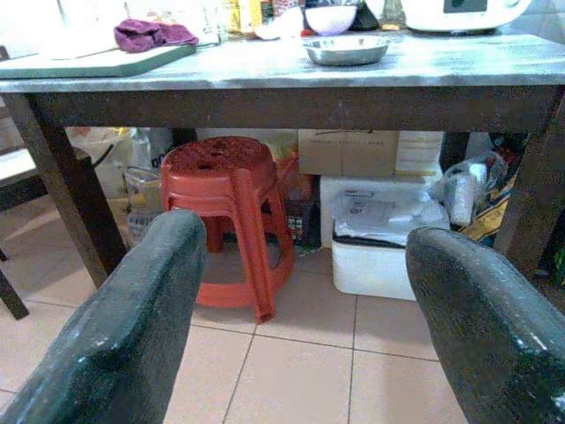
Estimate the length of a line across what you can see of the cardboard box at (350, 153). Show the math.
Real size ≈ 29.6 cm
Edge pixels: (299, 152), (395, 154)
Apparent size = √((395 − 299)² + (154 − 152)²) = 96 px
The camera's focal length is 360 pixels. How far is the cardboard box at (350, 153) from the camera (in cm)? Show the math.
Distance from the camera = focal length × real size / apparent size = 360 × 29.6 / 96 = 111.0 cm
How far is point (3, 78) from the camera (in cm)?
71.1
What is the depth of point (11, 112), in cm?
75.5
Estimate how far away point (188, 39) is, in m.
0.842
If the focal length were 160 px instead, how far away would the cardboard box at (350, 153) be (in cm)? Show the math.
Distance from the camera = focal length × real size / apparent size = 160 × 29.6 / 96 = 49.3 cm
